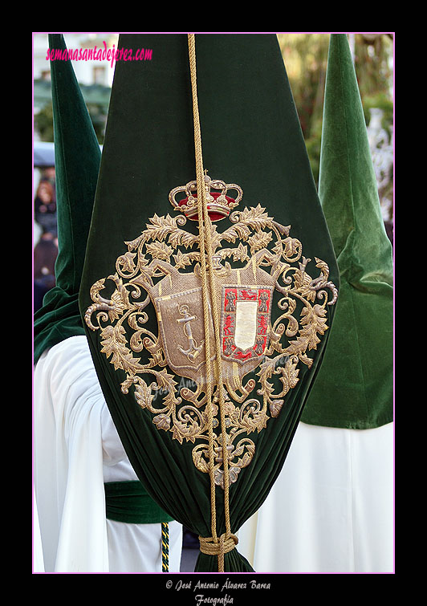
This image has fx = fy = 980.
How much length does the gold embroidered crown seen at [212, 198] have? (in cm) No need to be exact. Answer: 16 centimetres.
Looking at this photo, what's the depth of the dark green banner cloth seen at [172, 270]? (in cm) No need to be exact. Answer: About 220 centimetres.
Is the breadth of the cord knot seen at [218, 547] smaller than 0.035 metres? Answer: no
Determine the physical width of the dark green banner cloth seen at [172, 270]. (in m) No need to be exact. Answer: About 0.57 metres across.
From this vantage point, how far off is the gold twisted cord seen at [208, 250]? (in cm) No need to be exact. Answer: The depth is 219 centimetres.
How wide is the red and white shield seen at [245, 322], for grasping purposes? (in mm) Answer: Best guess: 108 millimetres.
